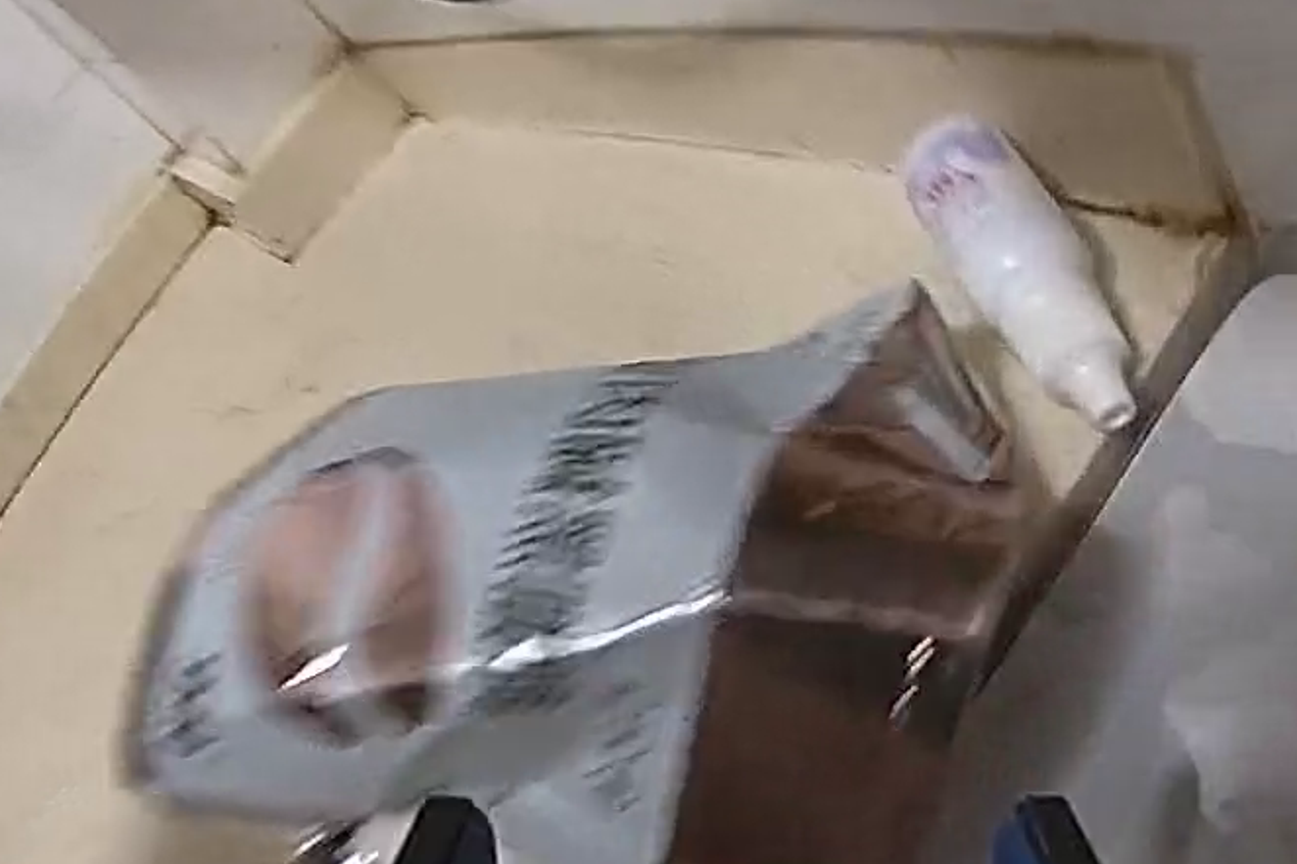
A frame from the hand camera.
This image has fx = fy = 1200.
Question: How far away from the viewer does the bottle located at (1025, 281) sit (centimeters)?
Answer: 20.3

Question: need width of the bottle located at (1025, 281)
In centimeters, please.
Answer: 2.2

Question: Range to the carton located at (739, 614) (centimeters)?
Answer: 14.3

